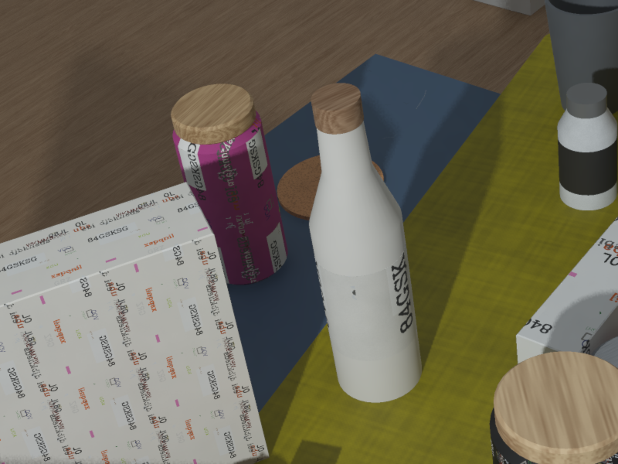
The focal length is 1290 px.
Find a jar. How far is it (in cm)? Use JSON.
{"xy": [231, 179], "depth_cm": 93.8}
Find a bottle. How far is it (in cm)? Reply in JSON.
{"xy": [587, 149], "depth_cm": 98.0}
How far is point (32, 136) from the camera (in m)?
2.644
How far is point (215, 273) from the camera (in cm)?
76.0
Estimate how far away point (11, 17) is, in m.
3.080
